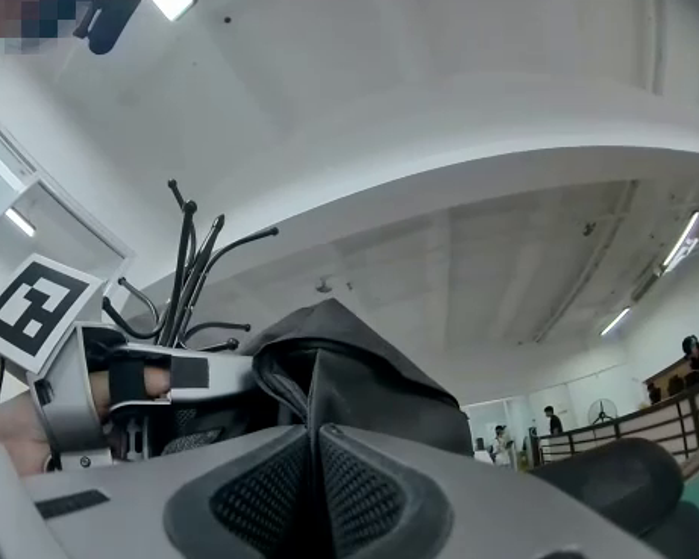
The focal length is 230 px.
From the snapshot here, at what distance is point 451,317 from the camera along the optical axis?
425.3 cm

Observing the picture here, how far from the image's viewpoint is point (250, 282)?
10.565 feet

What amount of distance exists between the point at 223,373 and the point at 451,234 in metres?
3.285

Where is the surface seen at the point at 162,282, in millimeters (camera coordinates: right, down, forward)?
(-1230, -18, 1236)

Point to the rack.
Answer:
(187, 270)

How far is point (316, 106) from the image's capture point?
140.7cm

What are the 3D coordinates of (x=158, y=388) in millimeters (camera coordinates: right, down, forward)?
(-113, 63, 98)

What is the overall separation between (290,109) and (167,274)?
1.380m

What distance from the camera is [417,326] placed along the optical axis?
14.397 feet

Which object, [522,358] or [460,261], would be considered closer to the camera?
[460,261]

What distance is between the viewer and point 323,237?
3.668ft

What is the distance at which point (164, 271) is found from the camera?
4.132ft

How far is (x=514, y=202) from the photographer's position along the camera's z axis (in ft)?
8.683

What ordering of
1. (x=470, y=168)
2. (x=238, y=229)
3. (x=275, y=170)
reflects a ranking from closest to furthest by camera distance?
(x=470, y=168) < (x=238, y=229) < (x=275, y=170)

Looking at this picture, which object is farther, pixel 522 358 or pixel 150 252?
pixel 522 358

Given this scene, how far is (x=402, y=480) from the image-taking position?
5.5 centimetres

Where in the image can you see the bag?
[354, 359]

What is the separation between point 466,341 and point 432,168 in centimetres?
490.6

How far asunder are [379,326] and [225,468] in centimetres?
431.4
